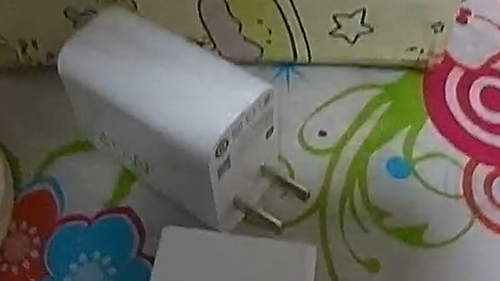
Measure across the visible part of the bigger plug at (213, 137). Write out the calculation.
True span ~ 8.3 cm
Edge pixels: (69, 38), (304, 199)
Apparent span = sqrt((304 - 69)**2 + (199 - 38)**2) = 285 px
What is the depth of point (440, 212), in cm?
16.9
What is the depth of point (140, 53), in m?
0.144
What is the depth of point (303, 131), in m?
0.184
